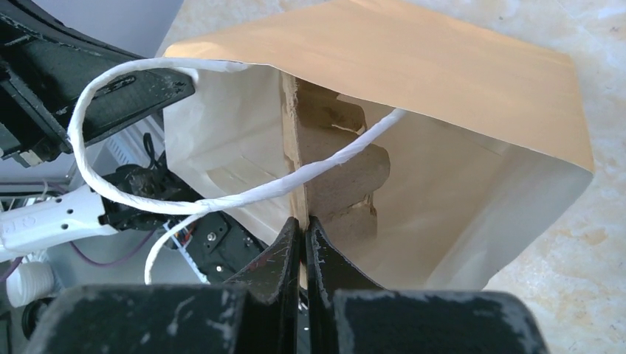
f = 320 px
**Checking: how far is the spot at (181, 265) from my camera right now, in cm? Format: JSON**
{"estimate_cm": 56.4}

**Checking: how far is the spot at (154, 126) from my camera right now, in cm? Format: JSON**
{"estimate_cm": 58.8}

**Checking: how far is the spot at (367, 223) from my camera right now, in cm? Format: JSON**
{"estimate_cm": 17.7}

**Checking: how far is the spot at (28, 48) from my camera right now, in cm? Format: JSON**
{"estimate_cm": 17.0}

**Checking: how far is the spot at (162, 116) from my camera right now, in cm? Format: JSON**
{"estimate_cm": 58.9}

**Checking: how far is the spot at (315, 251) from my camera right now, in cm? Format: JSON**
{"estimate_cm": 10.0}

